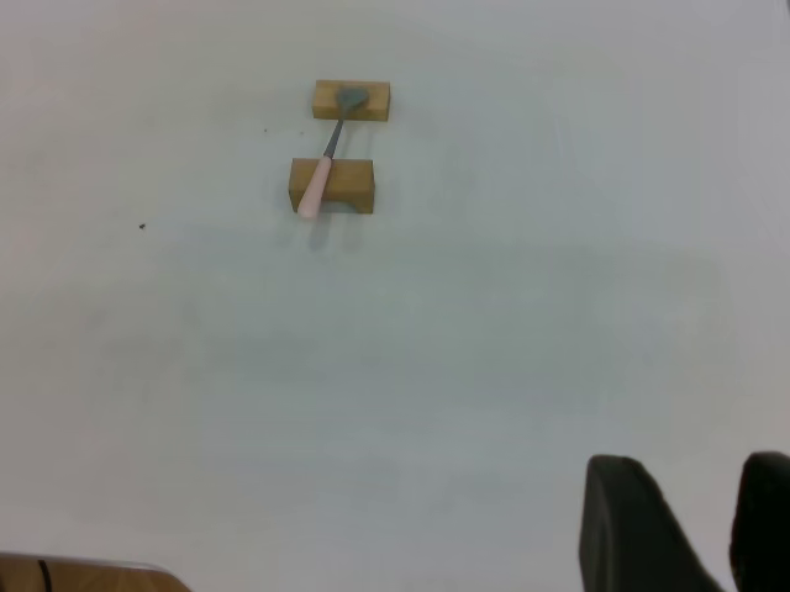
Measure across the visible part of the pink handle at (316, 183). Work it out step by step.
True span ≈ 4.9 cm
Edge pixels: (305, 217), (325, 157)
Span in the image = √((325 - 305)² + (217 - 157)²) = 63 px
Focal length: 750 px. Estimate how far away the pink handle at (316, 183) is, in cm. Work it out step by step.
Depth = focal length × true span / span in the image = 750 × 4.9 / 63 = 58.3 cm
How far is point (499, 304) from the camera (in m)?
0.538
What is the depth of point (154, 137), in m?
0.611
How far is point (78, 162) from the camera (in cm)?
60.0
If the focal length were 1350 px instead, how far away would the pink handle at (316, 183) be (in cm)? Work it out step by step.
Depth = focal length × true span / span in the image = 1350 × 4.9 / 63 = 105.0 cm
